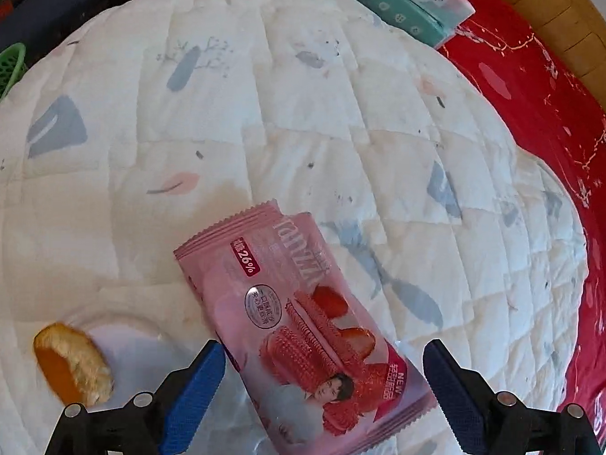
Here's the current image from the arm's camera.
1. Can you measure the pink snack wrapper at (x=331, y=390) to the white quilt at (x=206, y=99) in cm? Format: JSON
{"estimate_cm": 17}
2. the pink snack wrapper or the white quilt nearer to camera
Format: JSON
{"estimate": "pink snack wrapper"}
3. Grasp planning: width of the pink snack wrapper in cm? Format: JSON
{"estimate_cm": 6}
